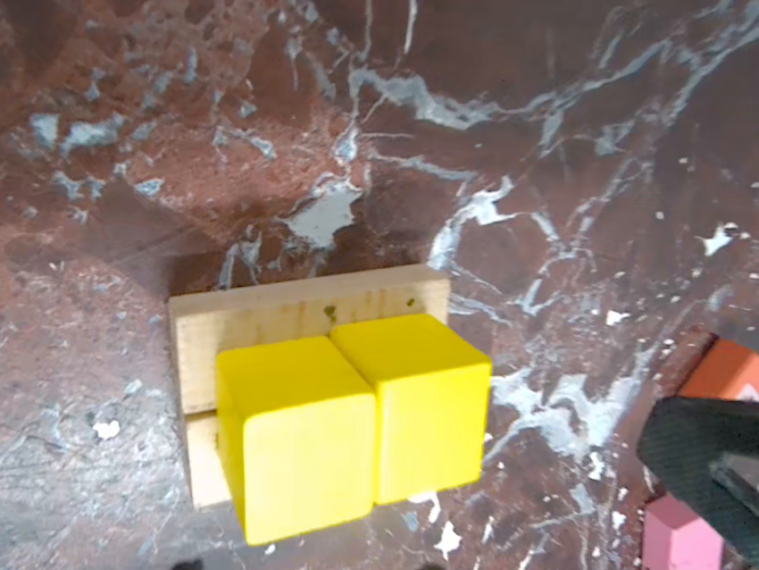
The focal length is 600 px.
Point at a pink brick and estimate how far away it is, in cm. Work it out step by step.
Location: (680, 542)
Opposite edges: (643, 547), (721, 556)
Size in pixels = sqrt((721 - 643)**2 + (556 - 547)**2) = 79 px
Real size ~ 3.3 cm
Depth = focal length * real size / size in pixels = 600 * 3.3 / 79 = 25.1 cm
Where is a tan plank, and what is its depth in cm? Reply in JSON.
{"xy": [299, 308], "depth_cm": 15.3}
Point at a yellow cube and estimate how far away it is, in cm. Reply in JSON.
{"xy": [430, 375], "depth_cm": 13.6}
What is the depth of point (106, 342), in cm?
15.3
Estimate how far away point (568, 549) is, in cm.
24.0
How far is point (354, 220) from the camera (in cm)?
16.8
